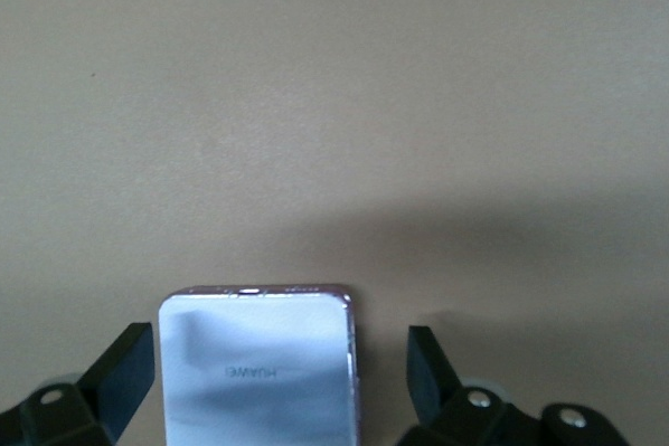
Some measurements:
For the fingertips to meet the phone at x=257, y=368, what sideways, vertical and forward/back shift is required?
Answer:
1.0 cm to the left, 1.2 cm down, 0.1 cm back
